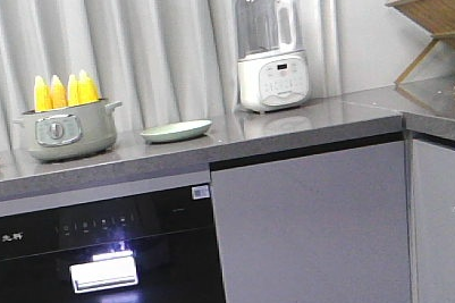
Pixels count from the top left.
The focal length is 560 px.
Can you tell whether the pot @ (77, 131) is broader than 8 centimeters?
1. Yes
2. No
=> 1
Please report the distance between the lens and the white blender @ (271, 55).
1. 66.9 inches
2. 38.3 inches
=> 1
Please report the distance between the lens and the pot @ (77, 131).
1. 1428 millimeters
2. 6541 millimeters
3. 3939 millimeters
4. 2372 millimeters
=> 1
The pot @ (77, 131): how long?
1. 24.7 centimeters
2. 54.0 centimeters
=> 1
